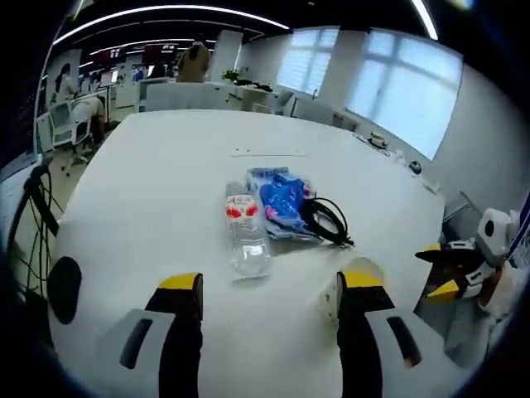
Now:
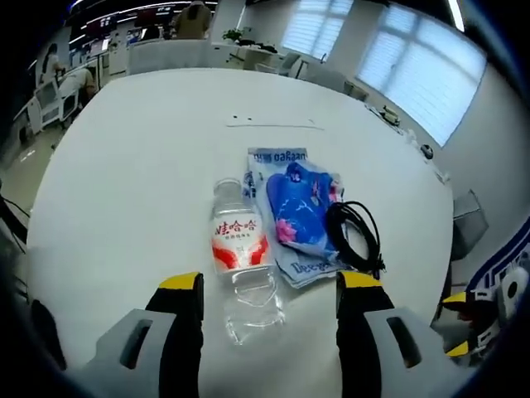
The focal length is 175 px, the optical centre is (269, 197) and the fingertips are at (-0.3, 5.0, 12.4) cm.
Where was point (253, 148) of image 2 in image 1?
[251, 169]
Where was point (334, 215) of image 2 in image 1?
[306, 205]
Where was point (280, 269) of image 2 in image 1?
[267, 231]
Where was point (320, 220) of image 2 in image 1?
[295, 208]
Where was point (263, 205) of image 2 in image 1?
[257, 201]
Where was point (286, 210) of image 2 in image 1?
[273, 202]
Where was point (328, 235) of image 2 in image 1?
[301, 216]
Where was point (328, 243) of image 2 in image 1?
[300, 219]
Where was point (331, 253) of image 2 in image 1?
[301, 223]
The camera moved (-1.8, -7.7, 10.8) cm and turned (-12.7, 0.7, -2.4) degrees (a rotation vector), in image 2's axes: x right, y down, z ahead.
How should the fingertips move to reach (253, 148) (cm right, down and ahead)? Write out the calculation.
Match in image 1: (251, 169)
Lens distortion: small
Without the rotation = (251, 169) rotated by (12.7, -0.7, 2.4) degrees = (250, 126)
Parallax in y = 126 − 148 = -22 px
Pixels from centre = 126 − 197 = -71 px
Depth = (focal length × move down − pixels from centre × move ahead) ÷ parallax = (175 × (-7.7) − (-71) × 10.8) ÷ (-22) = (-1347.5 − (-766.8)) ÷ (-22) = -580.7 ÷ (-22) = 26.4 cm
Right of the camera = (x − centre x) × depth ÷ focal length = (253 − 269) × 26.4 ÷ 175 = -2.4 cm
Down from the camera = (y − centre y) × depth ÷ focal length = (148 − 197) × 26.4 ÷ 175 = -7.4 cm
From the fingertips = (right, down, depth) − fingertips = (-2.4, -7.4, 26.4) − (-0.3, 5.0, 12.4) = (-2.1, -12.4, 14.0) cm
Is that point where the fingertips would close? no
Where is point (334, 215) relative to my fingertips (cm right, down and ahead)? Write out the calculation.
Match in image 1: (306, 205)
Lens distortion: small
Without the rotation = (306, 205) rotated by (12.7, -0.7, 2.4) degrees = (305, 167)
Parallax in y = 167 − 215 = -48 px
Pixels from centre = 167 − 197 = -30 px
Depth = (focal length × move down − pixels from centre × move ahead) ÷ parallax = (175 × (-7.7) − (-30) × 10.8) ÷ (-48) = (-1347.5 − (-324)) ÷ (-48) = -1023.5 ÷ (-48) = 21.3 cm
Right of the camera ≈ 8.3 cm
Down from the camera ≈ 2.3 cm
From the fingertips = (right, down, depth) − fingertips = (8.3, 2.3, 21.3) − (-0.3, 5.0, 12.4) = (8.6, -2.7, 8.9) cm
Is that point where the fingertips would close? no
